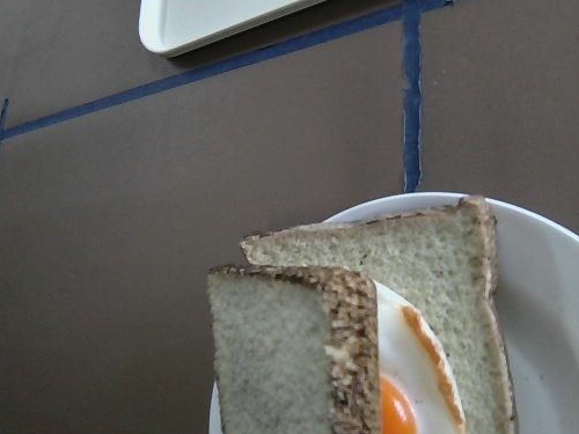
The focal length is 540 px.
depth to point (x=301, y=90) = 0.324 metres
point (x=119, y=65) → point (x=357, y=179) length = 0.245 metres
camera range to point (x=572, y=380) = 0.200 metres
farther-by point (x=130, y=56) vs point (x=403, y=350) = 0.223 metres
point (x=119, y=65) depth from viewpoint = 0.431 metres
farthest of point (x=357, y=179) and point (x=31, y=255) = point (x=31, y=255)
